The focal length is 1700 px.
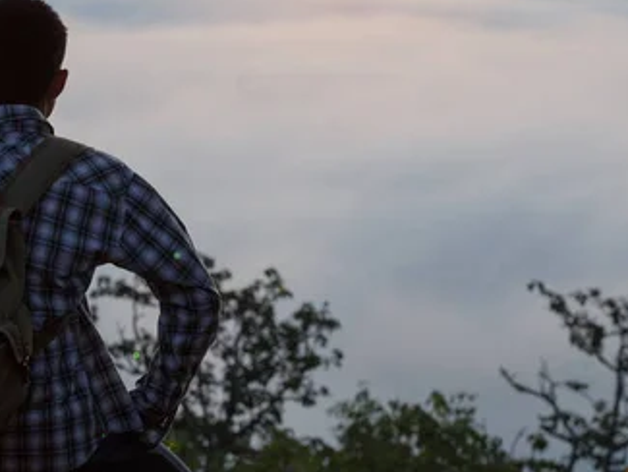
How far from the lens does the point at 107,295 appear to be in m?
37.9

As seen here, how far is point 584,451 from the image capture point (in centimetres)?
4622

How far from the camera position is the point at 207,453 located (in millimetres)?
33694

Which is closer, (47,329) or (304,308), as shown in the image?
(47,329)

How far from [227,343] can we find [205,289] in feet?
107

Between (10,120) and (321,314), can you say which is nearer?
(10,120)

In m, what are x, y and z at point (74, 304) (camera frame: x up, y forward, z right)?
(-0.17, 4.17, -0.59)

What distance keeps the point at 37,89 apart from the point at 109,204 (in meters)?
0.35

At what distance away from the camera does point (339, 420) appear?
122 feet

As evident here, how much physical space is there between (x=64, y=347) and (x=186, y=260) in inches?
14.6

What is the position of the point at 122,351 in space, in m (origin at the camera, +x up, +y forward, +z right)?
(-2.65, 39.04, -4.39)

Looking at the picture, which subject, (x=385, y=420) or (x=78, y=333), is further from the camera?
(x=385, y=420)

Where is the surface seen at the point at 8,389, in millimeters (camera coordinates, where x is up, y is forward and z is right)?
(-363, 3993, -720)

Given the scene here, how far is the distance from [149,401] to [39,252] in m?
0.55

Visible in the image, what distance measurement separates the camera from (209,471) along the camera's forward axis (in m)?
31.1

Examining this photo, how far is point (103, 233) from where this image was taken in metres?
4.16

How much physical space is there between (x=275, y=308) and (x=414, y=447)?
4.35m

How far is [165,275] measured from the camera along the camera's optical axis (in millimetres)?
4229

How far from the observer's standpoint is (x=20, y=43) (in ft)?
13.6

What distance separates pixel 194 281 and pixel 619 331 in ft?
145

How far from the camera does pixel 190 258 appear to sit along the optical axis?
4232 millimetres
